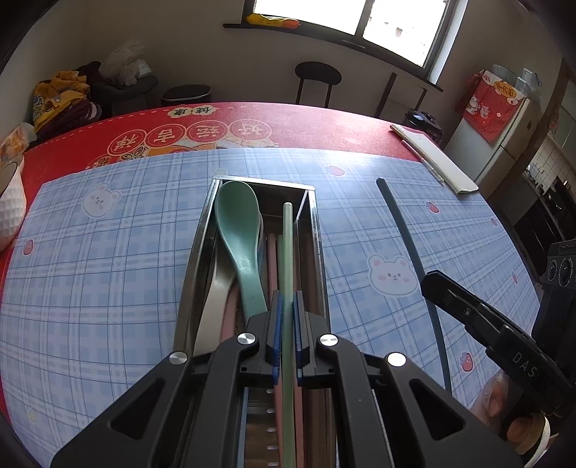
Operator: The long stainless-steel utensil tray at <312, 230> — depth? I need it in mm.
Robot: 178 mm
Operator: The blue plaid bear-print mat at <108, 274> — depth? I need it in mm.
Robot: 156 mm
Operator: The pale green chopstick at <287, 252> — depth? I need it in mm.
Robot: 137 mm
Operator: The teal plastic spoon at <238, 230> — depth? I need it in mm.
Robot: 174 mm
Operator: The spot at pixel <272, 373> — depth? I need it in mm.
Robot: 66 mm
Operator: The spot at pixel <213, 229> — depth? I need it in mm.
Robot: 169 mm
